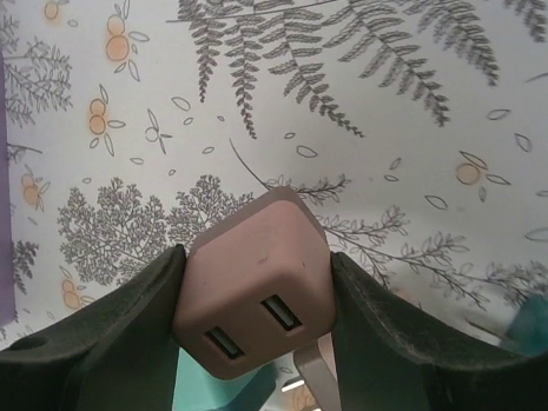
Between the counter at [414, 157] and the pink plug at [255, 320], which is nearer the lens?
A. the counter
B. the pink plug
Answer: B
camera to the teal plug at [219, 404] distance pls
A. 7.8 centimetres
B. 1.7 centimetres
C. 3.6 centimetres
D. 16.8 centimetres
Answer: D
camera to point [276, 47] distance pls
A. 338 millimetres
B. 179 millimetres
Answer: B
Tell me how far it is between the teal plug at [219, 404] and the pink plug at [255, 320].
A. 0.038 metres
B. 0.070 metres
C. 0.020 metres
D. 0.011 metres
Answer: B
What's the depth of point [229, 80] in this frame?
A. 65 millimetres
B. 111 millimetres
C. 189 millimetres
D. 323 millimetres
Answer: C
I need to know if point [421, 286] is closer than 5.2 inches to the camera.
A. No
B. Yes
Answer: A
